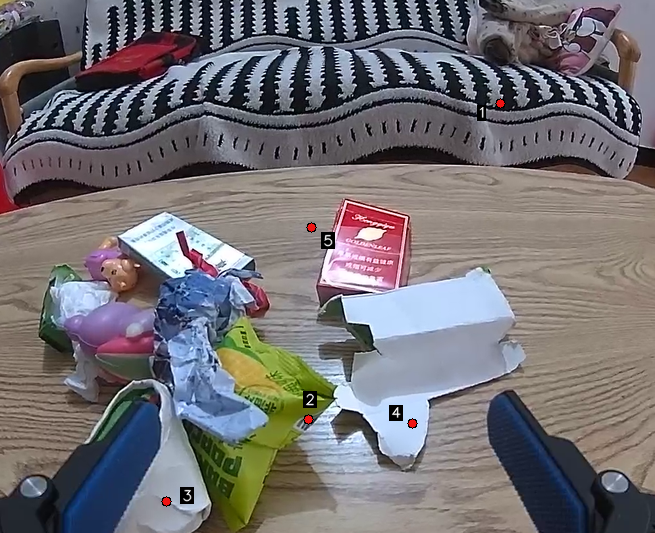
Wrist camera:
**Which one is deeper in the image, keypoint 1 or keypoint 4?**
keypoint 1

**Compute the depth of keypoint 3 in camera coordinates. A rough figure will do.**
5 inches

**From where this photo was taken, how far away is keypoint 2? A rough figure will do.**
7 inches

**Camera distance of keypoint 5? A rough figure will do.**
14 inches

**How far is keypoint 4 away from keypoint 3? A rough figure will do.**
5 inches

